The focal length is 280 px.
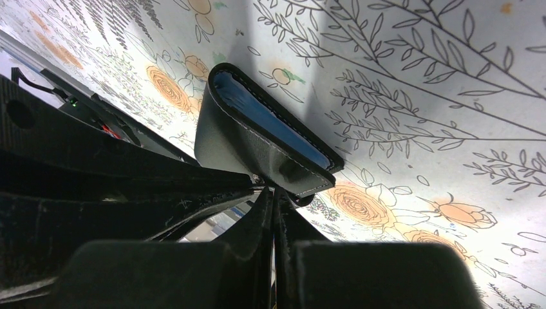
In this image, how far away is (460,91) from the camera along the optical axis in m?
0.073

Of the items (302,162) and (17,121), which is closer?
(17,121)

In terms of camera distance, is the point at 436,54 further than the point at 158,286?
Yes

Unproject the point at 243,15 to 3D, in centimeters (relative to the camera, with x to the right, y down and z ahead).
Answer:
(-1.2, -5.1, 9.9)

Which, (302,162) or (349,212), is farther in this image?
(349,212)

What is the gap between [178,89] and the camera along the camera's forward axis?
0.600 ft

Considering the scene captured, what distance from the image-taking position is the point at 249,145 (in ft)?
0.439

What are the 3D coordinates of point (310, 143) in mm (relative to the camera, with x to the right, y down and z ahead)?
(16, -6, 129)

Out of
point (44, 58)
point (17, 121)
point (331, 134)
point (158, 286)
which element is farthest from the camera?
point (44, 58)

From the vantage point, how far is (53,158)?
0.252 ft

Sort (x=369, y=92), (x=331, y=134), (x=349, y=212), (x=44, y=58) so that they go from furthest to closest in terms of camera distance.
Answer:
(x=44, y=58) → (x=349, y=212) → (x=331, y=134) → (x=369, y=92)

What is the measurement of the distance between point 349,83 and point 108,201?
9.0 centimetres

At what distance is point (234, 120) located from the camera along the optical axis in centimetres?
12.2

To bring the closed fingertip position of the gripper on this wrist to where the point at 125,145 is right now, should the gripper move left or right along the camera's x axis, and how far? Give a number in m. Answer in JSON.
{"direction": "left", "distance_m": 0.057}

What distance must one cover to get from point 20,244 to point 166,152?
0.309 metres

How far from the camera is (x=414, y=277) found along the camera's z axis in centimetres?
3.1

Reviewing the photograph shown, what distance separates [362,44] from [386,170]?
58mm

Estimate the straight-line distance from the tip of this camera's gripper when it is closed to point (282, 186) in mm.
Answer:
6

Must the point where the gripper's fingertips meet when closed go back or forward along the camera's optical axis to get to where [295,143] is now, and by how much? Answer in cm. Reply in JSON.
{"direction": "back", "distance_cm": 2.1}

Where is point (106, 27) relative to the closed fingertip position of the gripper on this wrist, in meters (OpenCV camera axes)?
(-0.108, -0.102, 0.027)

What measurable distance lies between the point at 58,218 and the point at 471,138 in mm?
118

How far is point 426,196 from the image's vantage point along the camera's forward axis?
115 mm

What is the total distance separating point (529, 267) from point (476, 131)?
0.075 meters

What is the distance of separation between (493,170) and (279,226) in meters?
0.070

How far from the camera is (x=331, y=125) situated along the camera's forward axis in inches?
4.61

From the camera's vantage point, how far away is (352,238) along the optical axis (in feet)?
0.659

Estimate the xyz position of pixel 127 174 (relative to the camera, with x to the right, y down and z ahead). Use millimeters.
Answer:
(-55, 6, 102)
